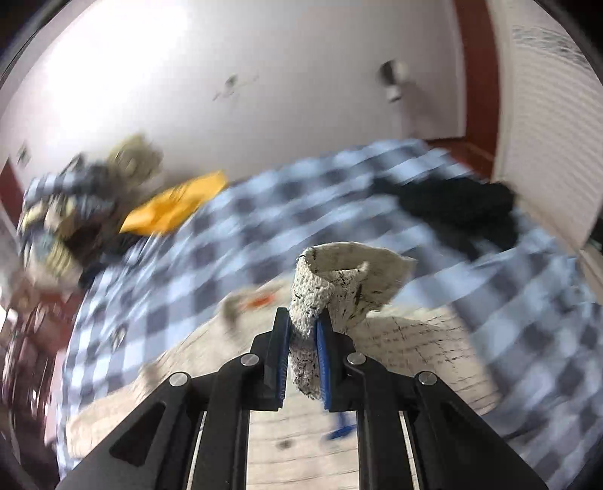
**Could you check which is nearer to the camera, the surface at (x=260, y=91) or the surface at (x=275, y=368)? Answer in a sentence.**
The surface at (x=275, y=368) is the nearer one.

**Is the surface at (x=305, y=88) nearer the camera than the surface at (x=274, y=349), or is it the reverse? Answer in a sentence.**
Pretty sure it's the surface at (x=274, y=349).

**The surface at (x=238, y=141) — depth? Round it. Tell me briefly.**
Around 1.7 m.

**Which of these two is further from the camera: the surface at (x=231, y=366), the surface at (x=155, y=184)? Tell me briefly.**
Looks like the surface at (x=155, y=184).

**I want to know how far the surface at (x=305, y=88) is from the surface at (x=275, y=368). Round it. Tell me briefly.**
About 2.0 m apart.

